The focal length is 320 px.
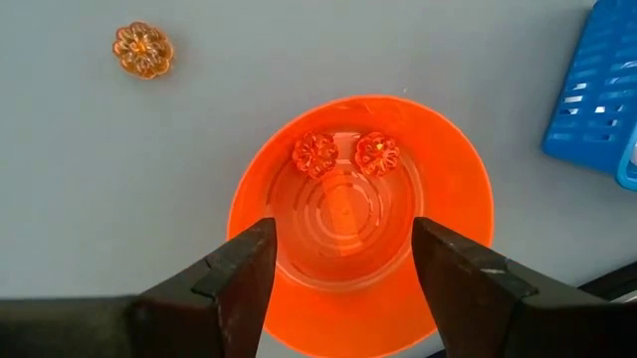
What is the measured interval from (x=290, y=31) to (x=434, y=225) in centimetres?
11.6

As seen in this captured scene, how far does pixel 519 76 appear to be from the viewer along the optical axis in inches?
7.13

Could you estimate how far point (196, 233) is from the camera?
0.552 feet

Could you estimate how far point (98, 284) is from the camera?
16.5 cm

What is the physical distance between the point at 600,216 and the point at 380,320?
0.551 feet

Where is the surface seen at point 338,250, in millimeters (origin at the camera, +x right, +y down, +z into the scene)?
(14, 39, 180)

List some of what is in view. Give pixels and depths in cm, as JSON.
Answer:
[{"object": "orange bowl", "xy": [359, 219], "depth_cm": 18.0}]

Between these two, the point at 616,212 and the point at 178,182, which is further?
the point at 616,212

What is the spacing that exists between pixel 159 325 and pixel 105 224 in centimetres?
14.7

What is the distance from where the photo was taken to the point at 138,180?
159 millimetres

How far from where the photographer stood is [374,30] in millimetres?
163

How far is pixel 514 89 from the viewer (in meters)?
0.18

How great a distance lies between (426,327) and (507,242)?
90mm

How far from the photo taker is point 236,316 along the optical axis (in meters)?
0.07

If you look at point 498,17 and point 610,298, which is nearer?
point 498,17

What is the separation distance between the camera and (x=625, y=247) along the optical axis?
218mm

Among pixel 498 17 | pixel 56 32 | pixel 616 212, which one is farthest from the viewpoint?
pixel 616 212

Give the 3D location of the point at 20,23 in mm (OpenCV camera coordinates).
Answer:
(-127, -67, 139)
